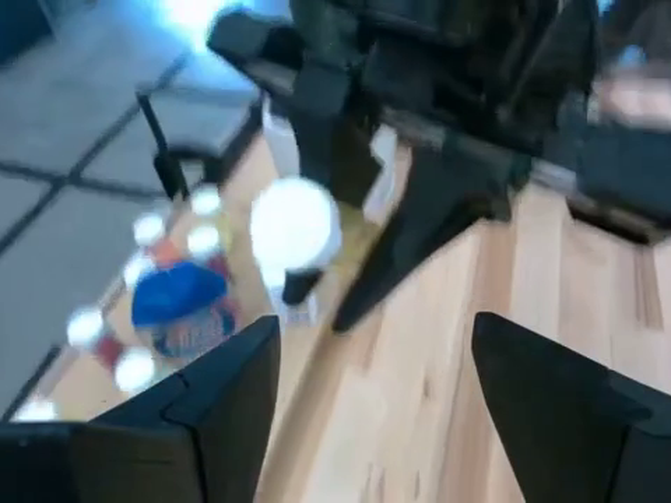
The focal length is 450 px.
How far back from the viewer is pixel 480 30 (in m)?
0.137

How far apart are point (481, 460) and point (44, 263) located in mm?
1796

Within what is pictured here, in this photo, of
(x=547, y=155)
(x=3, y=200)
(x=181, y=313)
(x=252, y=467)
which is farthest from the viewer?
(x=3, y=200)

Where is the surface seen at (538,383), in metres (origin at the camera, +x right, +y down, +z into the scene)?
(0.035, 0.023, 0.077)

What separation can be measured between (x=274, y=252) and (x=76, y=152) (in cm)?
234.8

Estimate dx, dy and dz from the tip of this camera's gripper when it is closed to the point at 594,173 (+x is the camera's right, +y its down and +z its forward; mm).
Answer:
(61, -41, 14)

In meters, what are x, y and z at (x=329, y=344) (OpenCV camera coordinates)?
(-0.006, 0.087, 0.421)

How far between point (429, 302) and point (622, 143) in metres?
0.326

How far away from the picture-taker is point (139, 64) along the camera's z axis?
265.7 centimetres

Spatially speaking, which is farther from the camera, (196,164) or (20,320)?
(20,320)

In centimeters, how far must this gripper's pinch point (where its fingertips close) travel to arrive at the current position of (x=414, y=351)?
31.4

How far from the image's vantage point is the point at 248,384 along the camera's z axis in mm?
80

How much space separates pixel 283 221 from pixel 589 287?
14.71 inches

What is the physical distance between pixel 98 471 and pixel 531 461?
72mm

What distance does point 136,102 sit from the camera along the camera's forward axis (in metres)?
2.379

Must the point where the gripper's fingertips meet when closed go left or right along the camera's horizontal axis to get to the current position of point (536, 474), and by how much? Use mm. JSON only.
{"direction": "right", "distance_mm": 25}

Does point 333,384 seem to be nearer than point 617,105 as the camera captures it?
Yes

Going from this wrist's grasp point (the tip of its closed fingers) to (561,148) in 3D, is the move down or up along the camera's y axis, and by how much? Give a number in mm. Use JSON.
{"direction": "up", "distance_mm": 53}

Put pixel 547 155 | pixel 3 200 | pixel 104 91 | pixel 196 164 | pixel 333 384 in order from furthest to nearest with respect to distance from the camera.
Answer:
pixel 104 91 → pixel 3 200 → pixel 196 164 → pixel 333 384 → pixel 547 155

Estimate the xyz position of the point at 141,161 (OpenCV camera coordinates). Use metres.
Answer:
(-0.875, -0.406, 2.040)

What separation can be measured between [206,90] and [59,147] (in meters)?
0.775

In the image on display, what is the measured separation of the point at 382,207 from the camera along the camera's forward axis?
443mm

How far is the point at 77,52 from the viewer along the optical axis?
2.833m

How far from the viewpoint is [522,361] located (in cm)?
8.1

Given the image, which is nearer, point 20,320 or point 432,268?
point 432,268

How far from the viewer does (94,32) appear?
2.990 meters

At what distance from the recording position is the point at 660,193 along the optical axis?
0.384 ft
